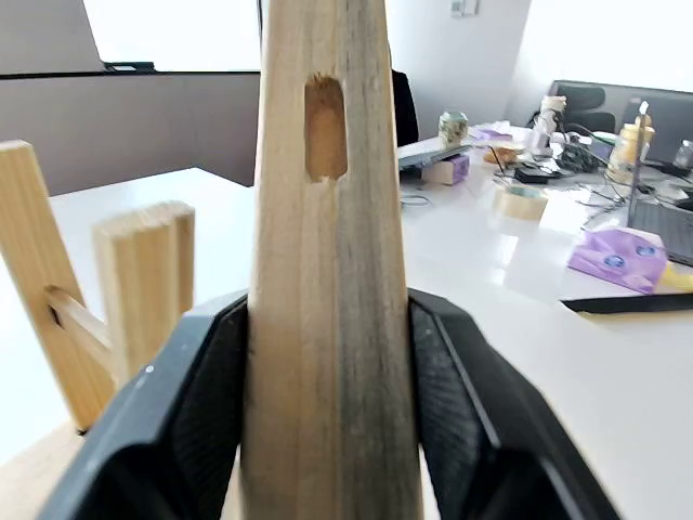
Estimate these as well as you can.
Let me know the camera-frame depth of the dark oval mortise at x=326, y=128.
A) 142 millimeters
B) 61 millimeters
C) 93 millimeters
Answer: C)
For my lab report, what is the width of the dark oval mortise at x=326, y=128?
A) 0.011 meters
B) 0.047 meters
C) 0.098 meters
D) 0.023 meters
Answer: A)
